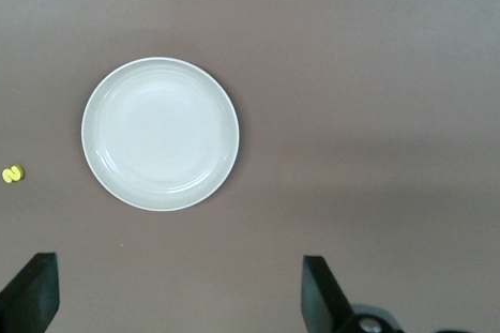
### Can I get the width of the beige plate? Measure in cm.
19.9

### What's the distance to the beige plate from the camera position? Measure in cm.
54.1

